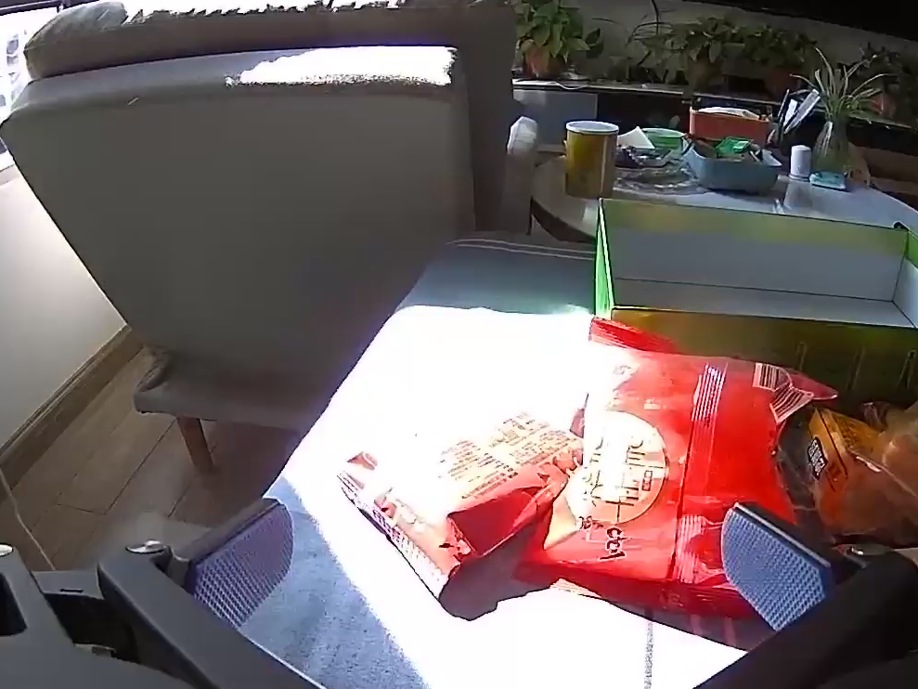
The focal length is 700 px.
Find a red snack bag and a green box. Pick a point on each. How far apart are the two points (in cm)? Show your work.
Red snack bag: pixel (680, 434), depth ~ 26.9 cm
Green box: pixel (882, 304), depth ~ 52.6 cm
Gap in the image plane ~ 26.0 cm
Depth gap = 52.6 - 26.9 = 25.7 cm
Total distance = sqrt(gap in the image plane**2 + depth gap**2) = sqrt(26.0**2 + 25.7**2) = 36.6 cm
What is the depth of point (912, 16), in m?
2.212
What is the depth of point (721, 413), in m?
0.266
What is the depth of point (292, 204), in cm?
68.6
